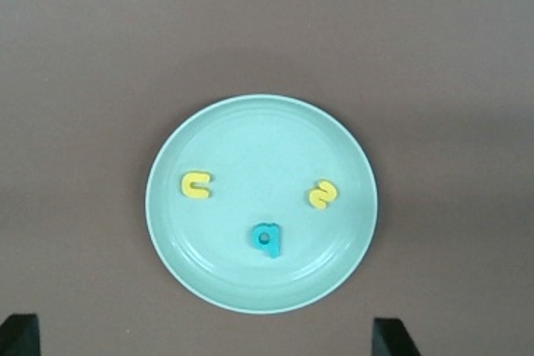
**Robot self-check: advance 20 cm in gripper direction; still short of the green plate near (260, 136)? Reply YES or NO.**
YES

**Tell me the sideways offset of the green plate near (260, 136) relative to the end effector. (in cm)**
Right 2.4 cm

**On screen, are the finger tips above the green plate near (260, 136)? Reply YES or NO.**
NO

